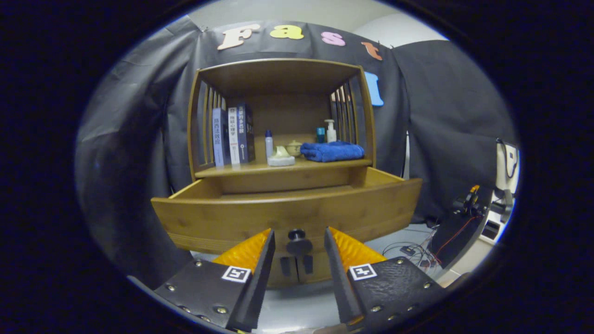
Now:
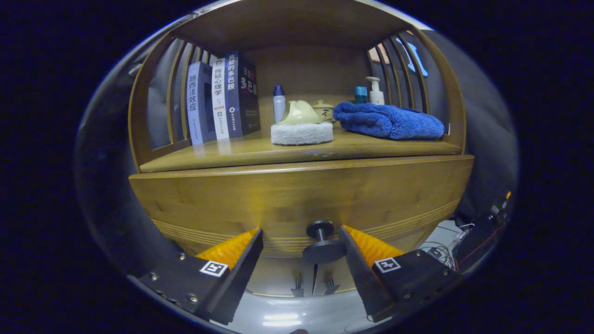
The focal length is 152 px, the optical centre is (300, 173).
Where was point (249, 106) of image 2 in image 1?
[250, 143]
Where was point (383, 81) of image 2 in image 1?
[337, 122]
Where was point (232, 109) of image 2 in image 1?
[242, 146]
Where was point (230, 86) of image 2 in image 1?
[241, 130]
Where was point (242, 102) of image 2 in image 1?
[247, 141]
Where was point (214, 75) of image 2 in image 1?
[230, 120]
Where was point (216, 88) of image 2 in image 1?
[231, 130]
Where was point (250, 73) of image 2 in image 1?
[250, 119]
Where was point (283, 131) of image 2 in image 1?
[274, 160]
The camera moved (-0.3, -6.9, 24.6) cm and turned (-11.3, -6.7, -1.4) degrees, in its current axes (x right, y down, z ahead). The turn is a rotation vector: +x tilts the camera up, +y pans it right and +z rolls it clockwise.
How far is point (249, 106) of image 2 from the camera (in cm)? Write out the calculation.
Match in image 1: (250, 143)
Lens distortion: too large to triangulate
Depth by eye: about 35.6 cm
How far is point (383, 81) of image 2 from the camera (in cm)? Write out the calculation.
Match in image 1: (337, 122)
Lens distortion: too large to triangulate
Depth by eye: about 33.7 cm
